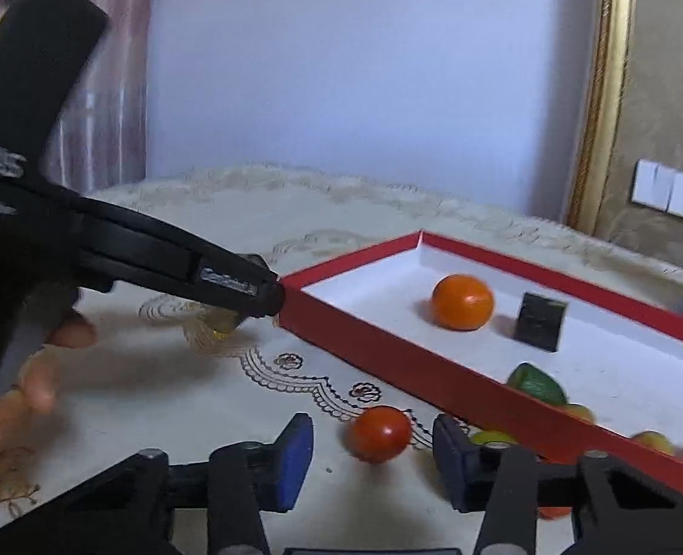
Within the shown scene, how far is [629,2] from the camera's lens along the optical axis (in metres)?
0.651

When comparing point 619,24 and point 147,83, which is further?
point 147,83

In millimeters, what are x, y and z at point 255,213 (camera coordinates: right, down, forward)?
(-109, -81, 562)

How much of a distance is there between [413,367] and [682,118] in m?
0.892

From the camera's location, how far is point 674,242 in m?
0.771

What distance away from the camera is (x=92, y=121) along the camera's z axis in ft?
3.737

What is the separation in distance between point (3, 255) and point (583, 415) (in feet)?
0.793

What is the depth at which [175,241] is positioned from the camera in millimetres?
124

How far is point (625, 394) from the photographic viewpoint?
0.246 m

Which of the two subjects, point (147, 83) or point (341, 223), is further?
point (147, 83)

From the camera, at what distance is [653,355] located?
11.40 inches

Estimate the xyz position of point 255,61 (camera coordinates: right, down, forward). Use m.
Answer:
(-0.237, -0.583, 1.101)

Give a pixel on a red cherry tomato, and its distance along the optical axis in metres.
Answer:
(380,432), 0.190 metres

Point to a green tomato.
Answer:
[493, 437]

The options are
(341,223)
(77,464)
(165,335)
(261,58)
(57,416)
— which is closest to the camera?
(77,464)

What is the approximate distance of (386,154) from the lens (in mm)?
1057

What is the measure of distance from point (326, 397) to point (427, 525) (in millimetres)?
96

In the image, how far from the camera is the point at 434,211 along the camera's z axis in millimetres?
644

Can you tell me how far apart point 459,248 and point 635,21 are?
759 millimetres
